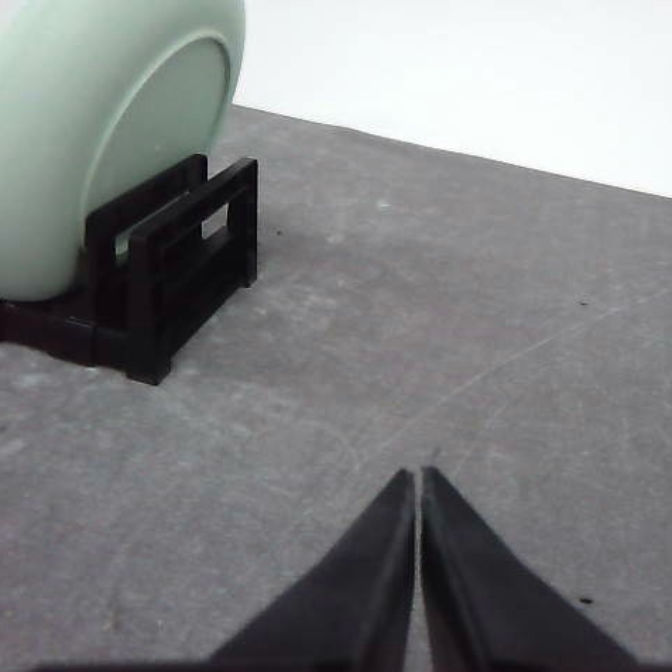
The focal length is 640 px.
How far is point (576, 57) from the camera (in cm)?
64.3
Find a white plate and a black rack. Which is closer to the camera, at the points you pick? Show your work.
White plate: pixel (95, 95), depth ~ 24.2 cm
Black rack: pixel (136, 309), depth ~ 29.1 cm
Depths: 24.2 < 29.1
Closer: white plate
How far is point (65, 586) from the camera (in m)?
0.22
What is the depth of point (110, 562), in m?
0.23
